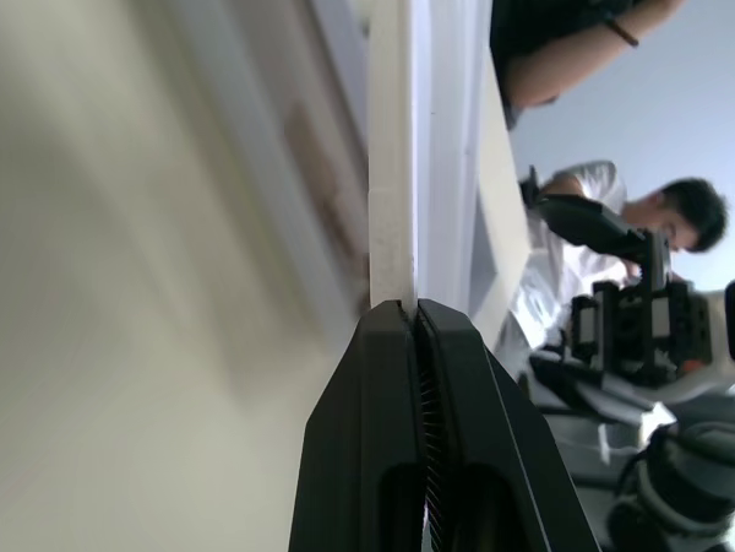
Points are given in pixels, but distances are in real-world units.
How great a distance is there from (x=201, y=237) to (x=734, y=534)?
0.385 m

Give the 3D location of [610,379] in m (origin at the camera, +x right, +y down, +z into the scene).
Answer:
(0.112, 0.048, 0.223)

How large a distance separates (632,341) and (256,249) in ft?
0.586

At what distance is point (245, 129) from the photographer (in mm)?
163

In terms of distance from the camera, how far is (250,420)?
16.4 cm

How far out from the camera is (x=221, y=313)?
15.7 cm

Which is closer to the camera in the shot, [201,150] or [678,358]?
[201,150]

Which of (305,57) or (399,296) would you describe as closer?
(399,296)

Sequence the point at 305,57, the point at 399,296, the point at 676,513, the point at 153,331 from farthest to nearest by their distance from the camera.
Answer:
the point at 676,513 → the point at 305,57 → the point at 153,331 → the point at 399,296

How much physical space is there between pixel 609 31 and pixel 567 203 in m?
0.843

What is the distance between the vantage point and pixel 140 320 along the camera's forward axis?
5.14 inches

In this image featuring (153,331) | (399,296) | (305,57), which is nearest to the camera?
(399,296)

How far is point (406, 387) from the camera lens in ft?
0.217

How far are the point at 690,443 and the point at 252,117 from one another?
0.339 meters

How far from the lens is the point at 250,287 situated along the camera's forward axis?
0.551 ft

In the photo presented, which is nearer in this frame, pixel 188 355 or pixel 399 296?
pixel 399 296

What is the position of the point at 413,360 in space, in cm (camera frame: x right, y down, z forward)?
(0.7, 1.2, 7.2)

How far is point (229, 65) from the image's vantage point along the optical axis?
0.518 feet

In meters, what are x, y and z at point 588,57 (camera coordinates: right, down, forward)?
(0.417, -0.413, 0.904)

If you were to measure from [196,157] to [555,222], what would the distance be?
6.40 inches

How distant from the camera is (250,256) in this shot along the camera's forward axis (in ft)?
0.551

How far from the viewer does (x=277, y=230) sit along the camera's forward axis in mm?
177

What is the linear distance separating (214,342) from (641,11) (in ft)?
3.300
